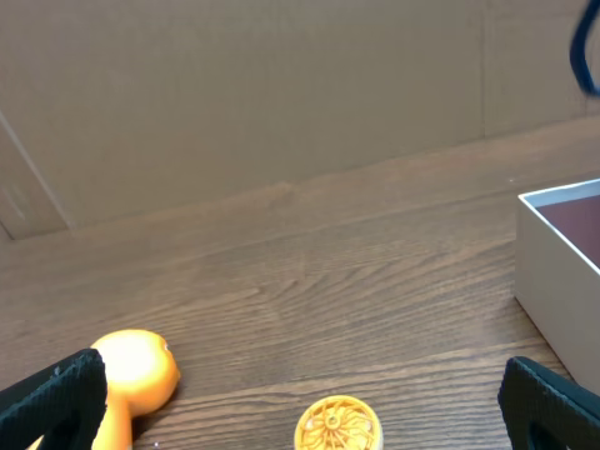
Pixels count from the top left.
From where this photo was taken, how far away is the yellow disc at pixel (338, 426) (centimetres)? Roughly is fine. Approximately 23 cm.
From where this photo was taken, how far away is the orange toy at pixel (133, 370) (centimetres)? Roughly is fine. Approximately 28 cm.
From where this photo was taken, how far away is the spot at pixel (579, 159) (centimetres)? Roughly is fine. Approximately 47 cm.
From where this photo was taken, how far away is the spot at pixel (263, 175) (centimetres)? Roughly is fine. Approximately 61 cm.
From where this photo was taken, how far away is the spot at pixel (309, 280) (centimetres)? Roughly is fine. Approximately 40 cm.
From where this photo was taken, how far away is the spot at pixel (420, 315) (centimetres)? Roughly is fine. Approximately 32 cm.
